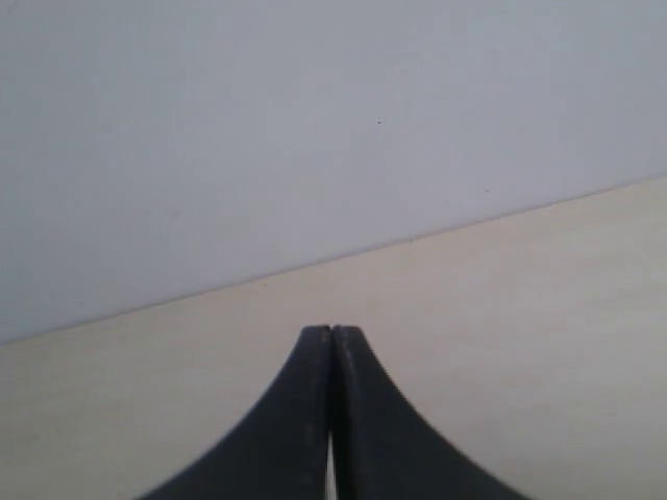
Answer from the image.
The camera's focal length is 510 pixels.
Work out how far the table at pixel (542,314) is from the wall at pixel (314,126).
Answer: approx. 27.9 centimetres
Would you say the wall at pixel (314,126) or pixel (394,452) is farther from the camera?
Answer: the wall at pixel (314,126)
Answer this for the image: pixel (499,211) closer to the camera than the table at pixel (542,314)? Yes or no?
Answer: no
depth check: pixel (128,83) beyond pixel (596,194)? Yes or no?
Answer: no
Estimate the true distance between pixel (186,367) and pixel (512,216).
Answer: approx. 40.3 centimetres
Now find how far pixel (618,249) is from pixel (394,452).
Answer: approx. 52.4 centimetres
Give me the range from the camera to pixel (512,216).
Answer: approx. 59.0 centimetres
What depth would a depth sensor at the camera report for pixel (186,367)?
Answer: approx. 56.6 centimetres
